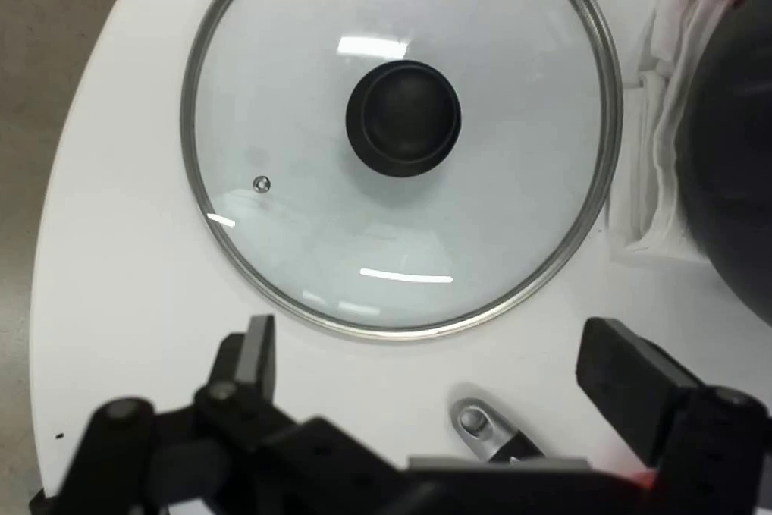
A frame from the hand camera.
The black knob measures 56 millimetres across.
